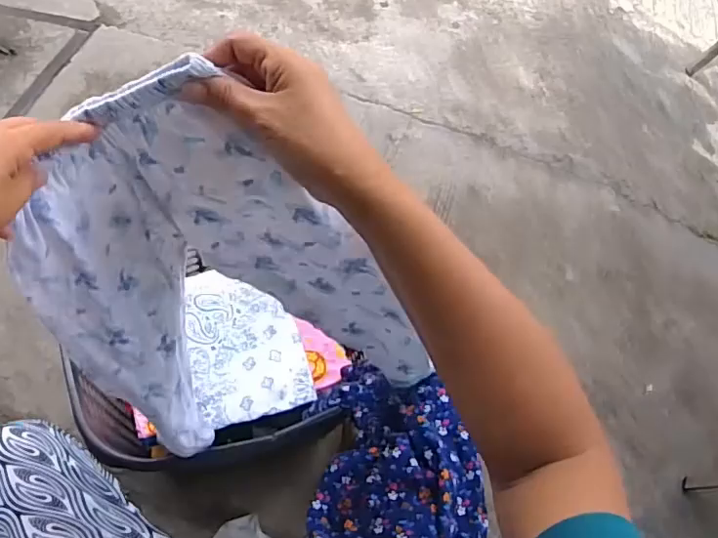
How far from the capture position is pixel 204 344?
0.85 metres

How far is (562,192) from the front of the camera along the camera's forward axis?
143.1 cm

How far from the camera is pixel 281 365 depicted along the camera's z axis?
844 millimetres

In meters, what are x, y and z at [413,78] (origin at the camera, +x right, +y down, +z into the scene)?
(0.166, -0.482, 1.531)

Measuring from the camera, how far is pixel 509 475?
32.8 centimetres

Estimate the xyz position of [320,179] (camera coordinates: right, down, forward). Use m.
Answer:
(-0.021, -0.048, 0.326)

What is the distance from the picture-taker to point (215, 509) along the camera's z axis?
0.97 m

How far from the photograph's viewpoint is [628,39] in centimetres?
184.9

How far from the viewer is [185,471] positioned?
954 millimetres

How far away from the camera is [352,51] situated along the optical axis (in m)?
1.56

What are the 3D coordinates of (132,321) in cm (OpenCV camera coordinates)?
(-18.3, 4.4, 46.7)

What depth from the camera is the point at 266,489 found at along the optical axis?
3.264 feet
